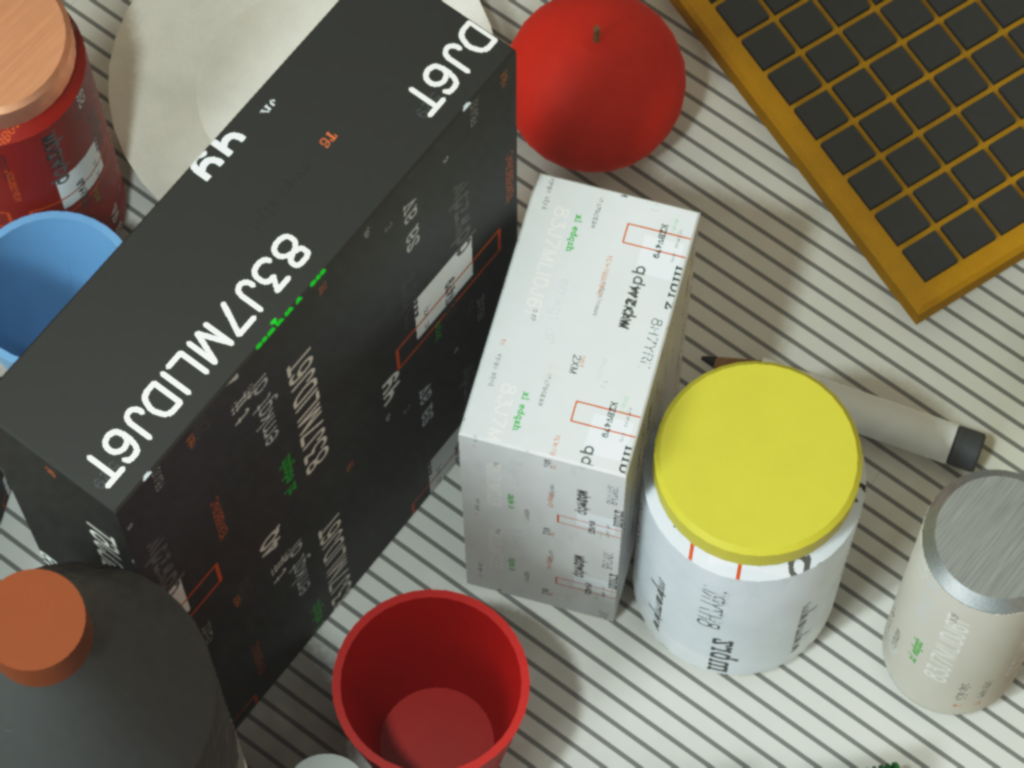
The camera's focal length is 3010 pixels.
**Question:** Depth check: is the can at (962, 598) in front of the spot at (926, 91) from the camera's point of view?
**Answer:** Yes

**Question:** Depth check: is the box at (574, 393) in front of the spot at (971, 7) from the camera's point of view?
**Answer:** Yes

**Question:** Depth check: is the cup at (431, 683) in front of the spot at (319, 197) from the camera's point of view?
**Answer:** No

